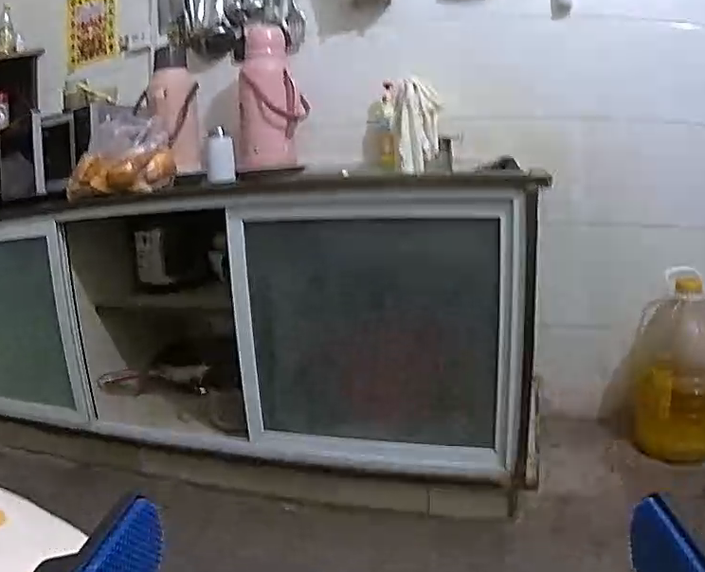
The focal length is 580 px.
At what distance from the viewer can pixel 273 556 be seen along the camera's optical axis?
1132mm

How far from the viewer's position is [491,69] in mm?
1521

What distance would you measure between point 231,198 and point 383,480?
70.4 cm

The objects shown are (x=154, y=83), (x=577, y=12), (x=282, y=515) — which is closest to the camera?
(x=282, y=515)

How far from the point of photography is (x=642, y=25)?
1363 mm

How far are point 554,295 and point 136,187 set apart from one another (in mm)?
1164

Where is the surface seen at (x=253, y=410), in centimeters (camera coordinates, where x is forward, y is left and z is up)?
(131.5, 23.1, -28.5)

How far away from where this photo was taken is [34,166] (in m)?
1.49

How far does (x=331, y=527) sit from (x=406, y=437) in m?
0.27

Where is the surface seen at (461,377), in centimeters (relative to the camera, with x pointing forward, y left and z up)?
(116.4, -22.2, -18.5)

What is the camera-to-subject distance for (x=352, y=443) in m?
1.27

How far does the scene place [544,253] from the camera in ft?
5.21

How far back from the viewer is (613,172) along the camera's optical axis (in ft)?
4.86

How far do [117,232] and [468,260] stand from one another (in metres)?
1.02

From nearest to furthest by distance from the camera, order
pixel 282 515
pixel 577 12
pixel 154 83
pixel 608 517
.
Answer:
pixel 608 517 < pixel 282 515 < pixel 577 12 < pixel 154 83

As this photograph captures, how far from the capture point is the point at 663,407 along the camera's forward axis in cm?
135.0

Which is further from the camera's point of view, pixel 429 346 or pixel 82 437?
pixel 82 437

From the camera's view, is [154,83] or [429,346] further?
[154,83]

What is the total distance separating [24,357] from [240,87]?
997 millimetres

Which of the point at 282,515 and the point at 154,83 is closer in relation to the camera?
the point at 282,515

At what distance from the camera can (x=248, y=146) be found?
1.53m

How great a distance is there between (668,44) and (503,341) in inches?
39.82

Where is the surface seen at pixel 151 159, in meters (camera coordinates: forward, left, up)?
(1.338, 0.490, 0.311)
